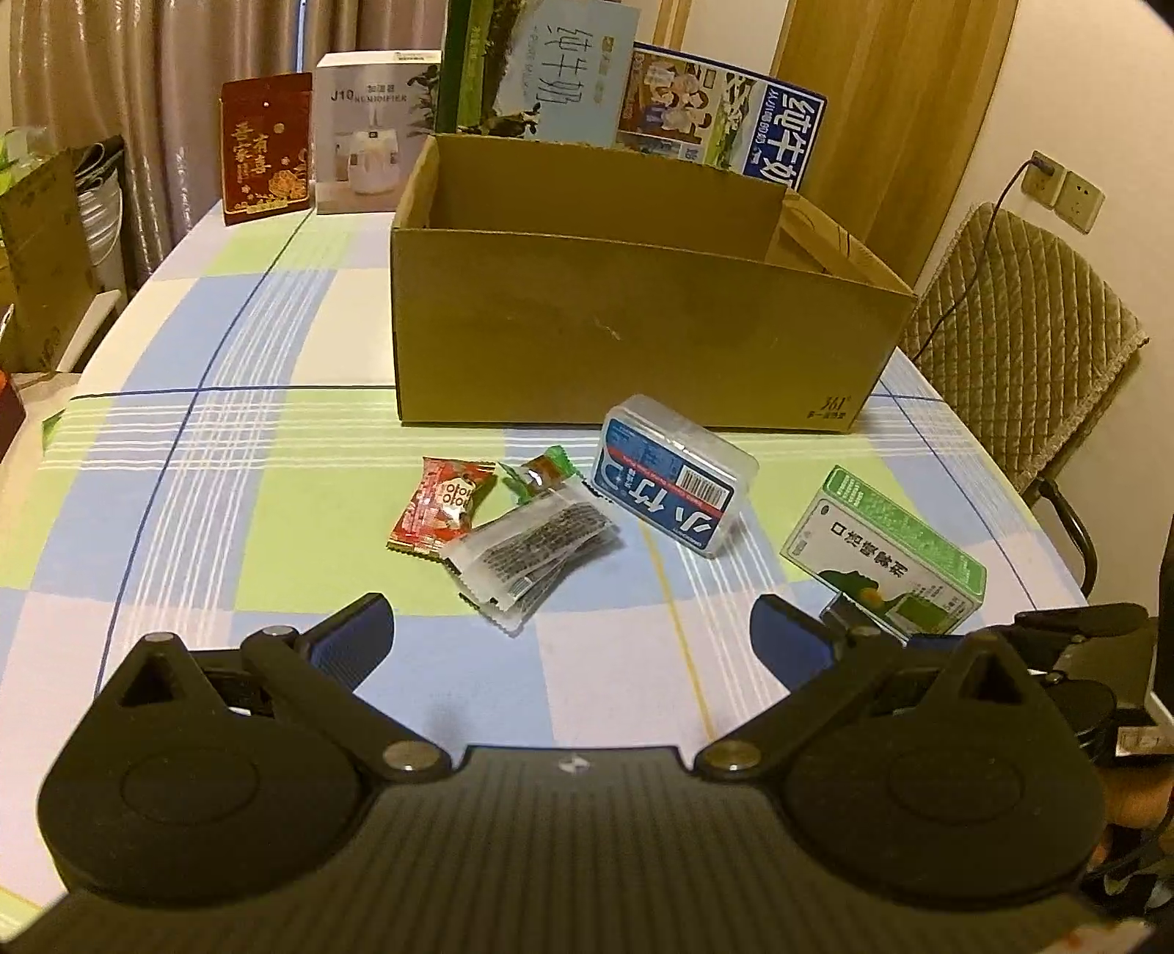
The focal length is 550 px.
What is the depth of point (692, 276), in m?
0.280
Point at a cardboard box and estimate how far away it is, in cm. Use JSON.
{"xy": [560, 279], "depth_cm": 27.3}
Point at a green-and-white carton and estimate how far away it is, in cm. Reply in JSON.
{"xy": [853, 538], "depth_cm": 27.2}
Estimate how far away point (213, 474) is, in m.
0.277
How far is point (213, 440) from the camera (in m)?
0.296
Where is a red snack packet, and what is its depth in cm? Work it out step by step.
Location: (438, 514)
Opposite edges: (414, 493), (470, 518)
Apparent size = sqrt((470 - 414)^2 + (518 - 493)^2) = 61 px
Actual size ≈ 3.3 cm
Depth = focal length * actual size / apparent size = 550 * 3.3 / 61 = 29.8 cm
